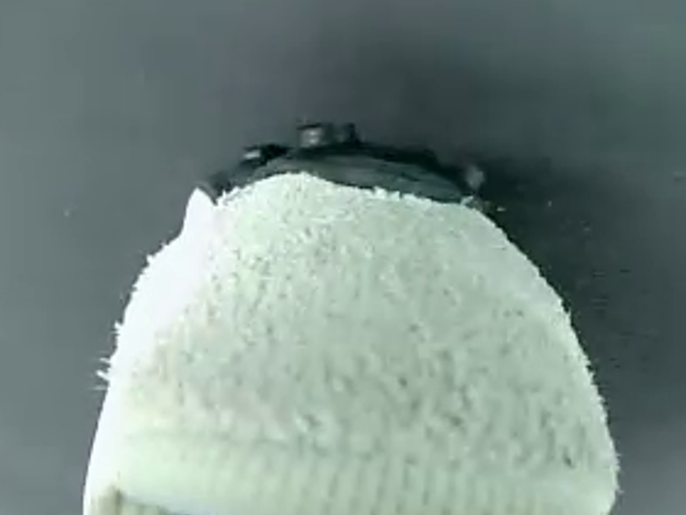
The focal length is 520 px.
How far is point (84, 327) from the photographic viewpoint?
14.4 centimetres

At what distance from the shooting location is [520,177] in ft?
0.449

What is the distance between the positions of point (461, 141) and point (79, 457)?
16.1 centimetres

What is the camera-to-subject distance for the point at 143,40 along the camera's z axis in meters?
0.127

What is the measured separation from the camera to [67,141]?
0.133 m

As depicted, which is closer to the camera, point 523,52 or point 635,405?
point 523,52

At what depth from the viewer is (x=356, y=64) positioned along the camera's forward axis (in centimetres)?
13.0

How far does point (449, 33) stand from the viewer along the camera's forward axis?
128mm

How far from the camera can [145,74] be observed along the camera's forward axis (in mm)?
129

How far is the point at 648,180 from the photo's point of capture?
0.451ft

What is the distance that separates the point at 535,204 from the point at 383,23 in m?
0.066

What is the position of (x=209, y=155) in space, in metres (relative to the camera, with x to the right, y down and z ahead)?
(-0.036, -0.027, 0.134)

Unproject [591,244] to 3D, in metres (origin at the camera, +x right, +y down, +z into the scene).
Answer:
(0.073, -0.002, 0.141)

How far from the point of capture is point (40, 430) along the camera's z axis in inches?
6.00

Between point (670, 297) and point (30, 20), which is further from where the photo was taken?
point (670, 297)

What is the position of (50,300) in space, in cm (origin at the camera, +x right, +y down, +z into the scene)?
(-9.0, 1.6, 14.2)

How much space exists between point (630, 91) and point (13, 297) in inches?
7.94

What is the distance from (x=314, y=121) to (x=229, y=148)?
0.079 ft

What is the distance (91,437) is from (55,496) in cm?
3.9

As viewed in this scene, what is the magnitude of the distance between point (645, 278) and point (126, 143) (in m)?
0.161
